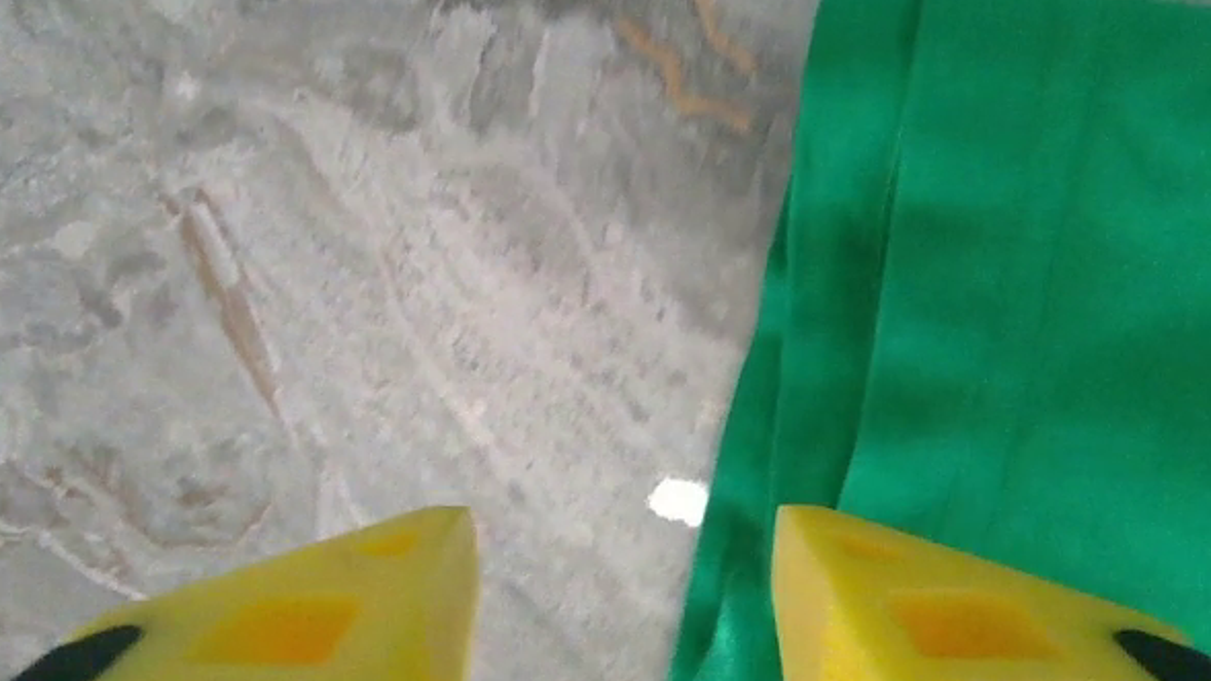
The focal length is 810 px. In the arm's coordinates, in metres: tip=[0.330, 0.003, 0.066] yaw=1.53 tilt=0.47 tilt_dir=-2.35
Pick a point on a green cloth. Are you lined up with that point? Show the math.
Green cloth: at (1002, 365)
Spot straight below the gripper: (724, 417)
Error right in the picture ≈ 0.042 m
Error up in the picture ≈ 0.014 m
Picture right, in the arm's axes = (cos(yaw), sin(yaw)) = (cos(1.53), sin(1.53)) = (0.041, 0.999)
Picture up, in the arm's axes = (-sin(yaw), cos(yaw)) = (-0.999, 0.041)
Move = error right × picture right + error up × picture up = 0.042 × (0.041, 0.999) + 0.014 × (-0.999, 0.041) = (-0.012, 0.043) m
Target = tip + move = (0.330, 0.003) + (-0.012, 0.043) = (0.318, 0.046) m
Length of the move = √((-0.012)² + 0.043²) = 0.045 m
Lined up (within 0.02 m)? 0.045 ≥ 0.02, so no
